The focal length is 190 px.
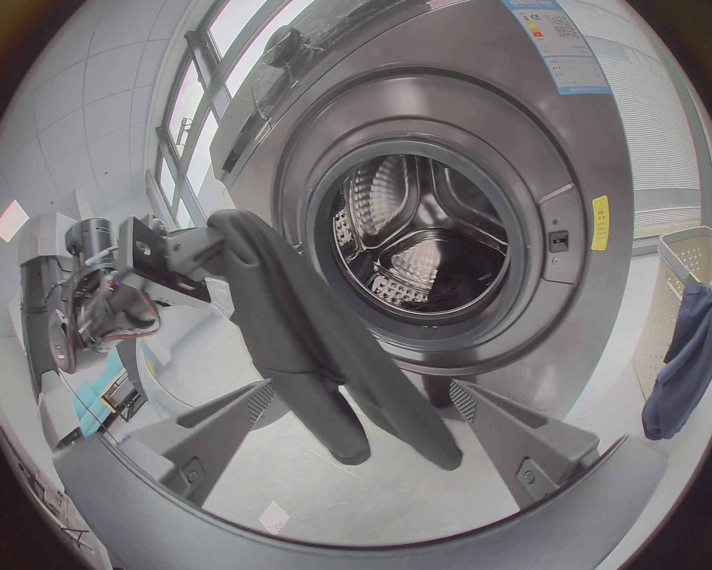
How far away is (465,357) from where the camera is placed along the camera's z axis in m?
0.289

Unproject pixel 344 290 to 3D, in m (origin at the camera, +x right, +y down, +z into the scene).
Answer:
(-0.023, 0.012, 0.381)

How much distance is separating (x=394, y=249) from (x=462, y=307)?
0.308 m

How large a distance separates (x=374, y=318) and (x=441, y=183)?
344 mm

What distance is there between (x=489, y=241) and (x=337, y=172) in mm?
414

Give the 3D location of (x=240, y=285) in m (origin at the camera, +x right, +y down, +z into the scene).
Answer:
(-0.091, 0.001, 0.137)

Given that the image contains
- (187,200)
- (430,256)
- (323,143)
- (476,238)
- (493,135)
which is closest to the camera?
(493,135)

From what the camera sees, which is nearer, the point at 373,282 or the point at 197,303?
the point at 197,303

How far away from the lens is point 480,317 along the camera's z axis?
0.842ft

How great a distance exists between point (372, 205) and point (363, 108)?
377mm

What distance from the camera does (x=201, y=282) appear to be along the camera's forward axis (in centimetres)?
14.4

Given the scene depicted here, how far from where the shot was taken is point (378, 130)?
0.169 metres

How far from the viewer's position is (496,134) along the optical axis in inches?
4.68

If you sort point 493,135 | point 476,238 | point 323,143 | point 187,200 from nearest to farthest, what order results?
point 493,135
point 323,143
point 476,238
point 187,200

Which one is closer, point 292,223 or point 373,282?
point 292,223

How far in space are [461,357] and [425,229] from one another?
329 millimetres

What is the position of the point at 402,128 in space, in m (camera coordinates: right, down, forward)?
(0.046, -0.156, 0.157)

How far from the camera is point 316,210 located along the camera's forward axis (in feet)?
0.868

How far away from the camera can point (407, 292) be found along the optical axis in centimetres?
59.9

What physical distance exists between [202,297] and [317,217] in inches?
7.53

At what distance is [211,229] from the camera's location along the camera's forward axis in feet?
0.463

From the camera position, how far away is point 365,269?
1.847ft

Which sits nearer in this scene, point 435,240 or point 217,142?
point 217,142
